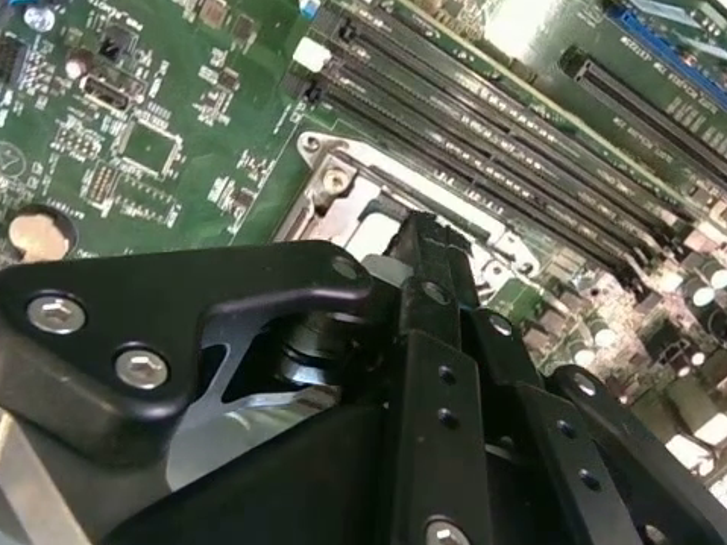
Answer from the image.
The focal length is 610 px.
The surface at column 126, row 208 has a depth from the camera of 22cm.
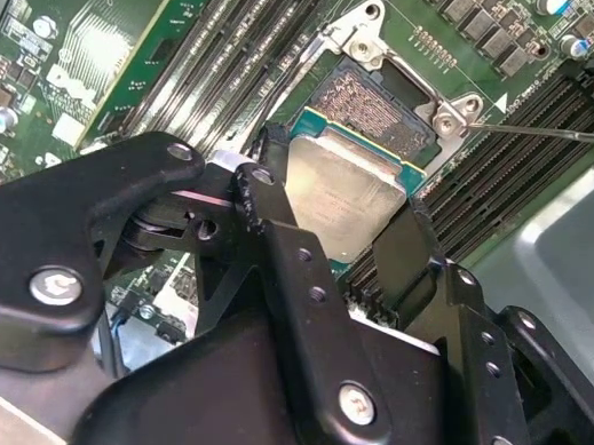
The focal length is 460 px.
The surface at column 503, row 317 has a depth from the camera of 11cm.
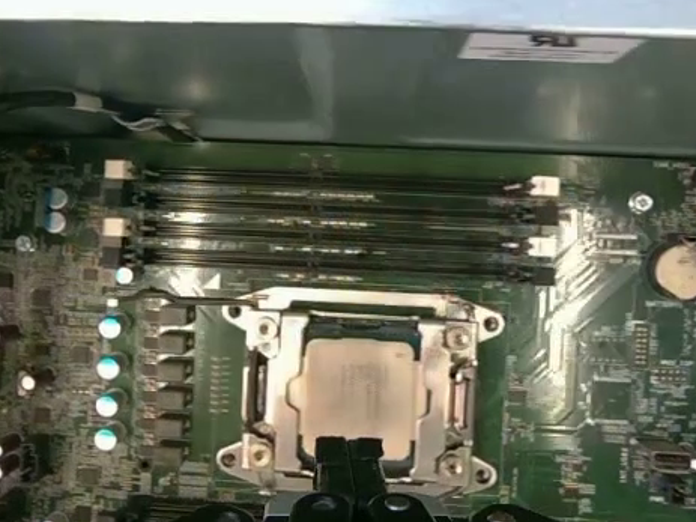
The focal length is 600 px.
The surface at column 271, row 130 has a depth from the camera of 20cm.
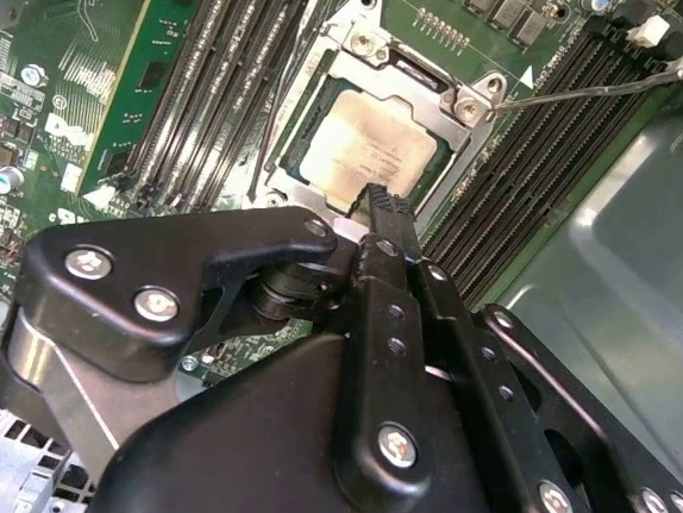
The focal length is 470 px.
The surface at column 39, row 13 has a depth from the camera of 16cm.
